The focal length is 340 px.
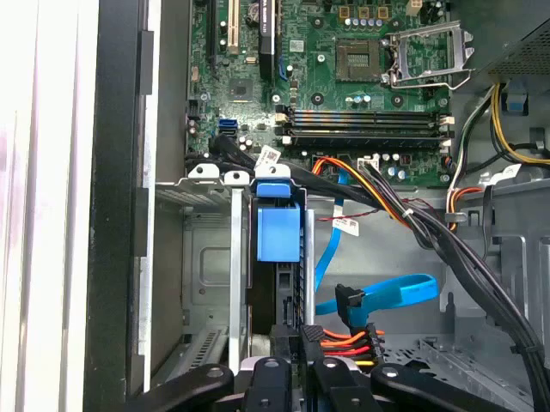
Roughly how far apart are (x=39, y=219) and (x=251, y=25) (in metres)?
0.273

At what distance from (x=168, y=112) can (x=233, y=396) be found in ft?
0.666

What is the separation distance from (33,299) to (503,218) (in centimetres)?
40.9

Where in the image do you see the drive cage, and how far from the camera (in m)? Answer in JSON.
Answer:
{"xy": [210, 176], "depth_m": 0.169}

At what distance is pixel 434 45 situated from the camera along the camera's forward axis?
32.1 cm

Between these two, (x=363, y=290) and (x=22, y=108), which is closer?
(x=363, y=290)

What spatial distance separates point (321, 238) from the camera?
324 millimetres

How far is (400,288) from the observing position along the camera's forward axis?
0.186 meters

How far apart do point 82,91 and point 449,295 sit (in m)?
0.381

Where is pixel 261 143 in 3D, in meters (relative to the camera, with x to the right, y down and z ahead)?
(-0.010, -0.061, 0.313)

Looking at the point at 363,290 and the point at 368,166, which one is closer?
the point at 363,290

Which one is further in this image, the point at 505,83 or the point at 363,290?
the point at 505,83

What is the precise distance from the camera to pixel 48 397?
0.314 m

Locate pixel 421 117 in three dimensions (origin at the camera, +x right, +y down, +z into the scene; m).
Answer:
(0.135, -0.085, 0.309)

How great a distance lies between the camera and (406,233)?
330mm

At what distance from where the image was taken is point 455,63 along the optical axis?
11.72 inches

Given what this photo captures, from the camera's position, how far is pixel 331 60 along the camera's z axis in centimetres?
31.9

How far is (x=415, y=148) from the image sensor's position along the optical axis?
1.028 ft
